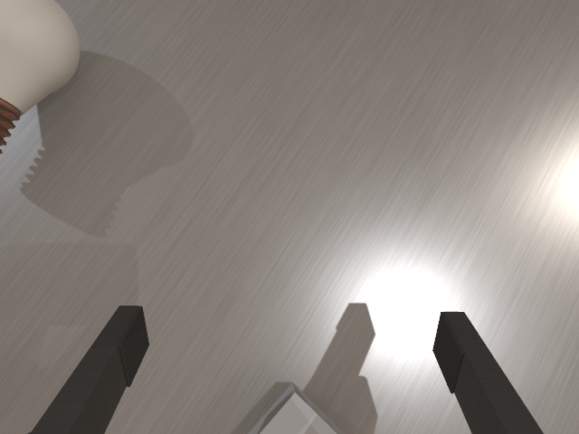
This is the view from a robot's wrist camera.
Operator: When you look at this picture and think about how far things are from the camera, which would you say is nearer, the spot at pixel (349,346) or the spot at pixel (447,64)?
Robot: spot at pixel (349,346)
Operator: Estimate how far from the lens the spot at pixel (277,7) is. Report lengths in mm. Just the number.
Robot: 215
Operator: Estimate the camera's range to the spot at pixel (414,85). Report lengths in mm. Just the number.
Robot: 210
Operator: How far off is the spot at pixel (328,123) from whoever took this picture (mm)? Just the number.
Robot: 203
Operator: Looking at this photo, what's the depth of the spot at pixel (355,82) (mm)? Just the number.
Robot: 209
Operator: Is the spot at pixel (208,136) less than 100 millimetres out from the lens?
Robot: No.
